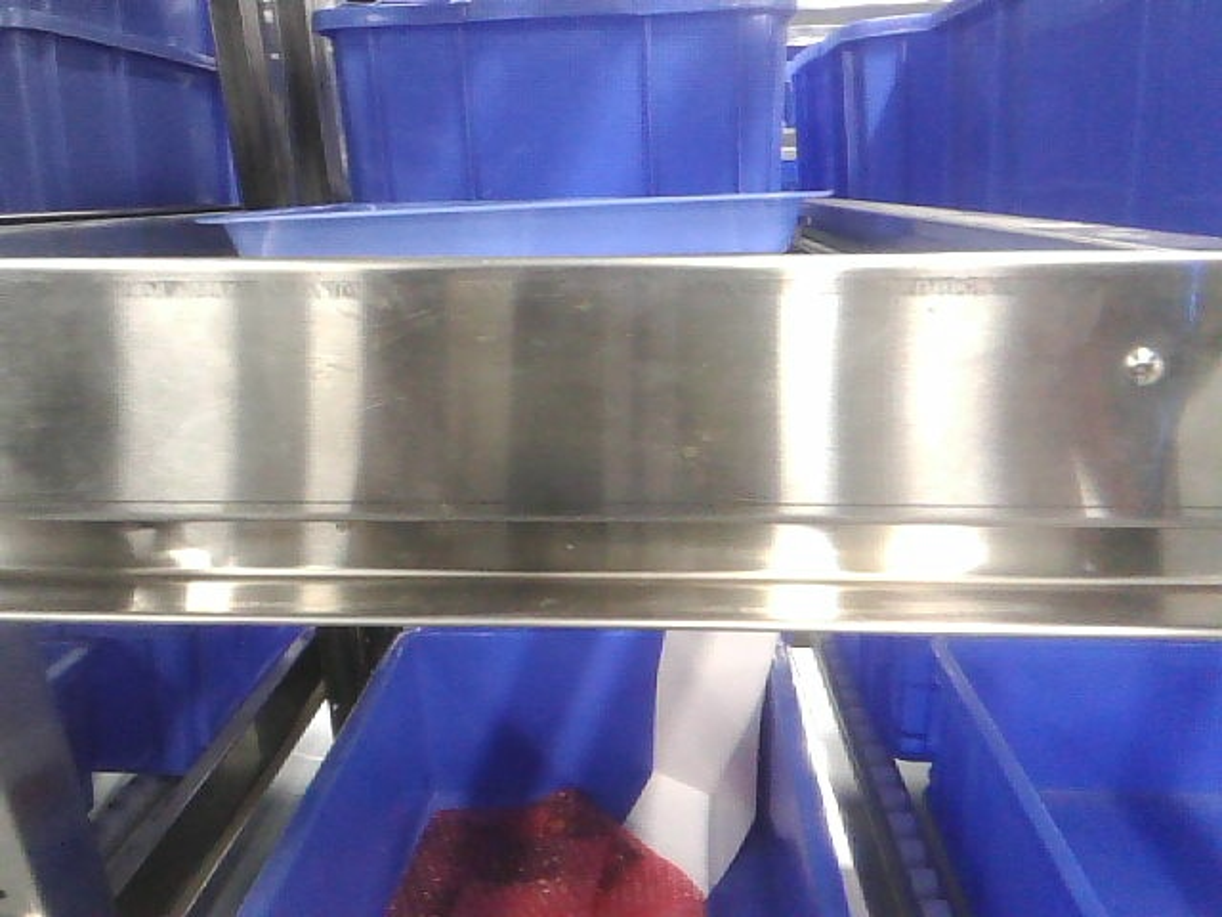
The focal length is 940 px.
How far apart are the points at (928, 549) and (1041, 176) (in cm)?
41.3
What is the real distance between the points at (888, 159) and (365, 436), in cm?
70.2
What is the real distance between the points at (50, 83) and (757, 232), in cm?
60.4
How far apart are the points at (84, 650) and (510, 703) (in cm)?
40.0
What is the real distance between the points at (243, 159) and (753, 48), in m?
0.605
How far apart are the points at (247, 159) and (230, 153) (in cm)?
2.4
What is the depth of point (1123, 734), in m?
0.882
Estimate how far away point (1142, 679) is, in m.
0.856
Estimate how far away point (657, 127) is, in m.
0.705
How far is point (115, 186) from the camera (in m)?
0.832
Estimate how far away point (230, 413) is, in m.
0.244
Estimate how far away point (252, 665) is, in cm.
106.7
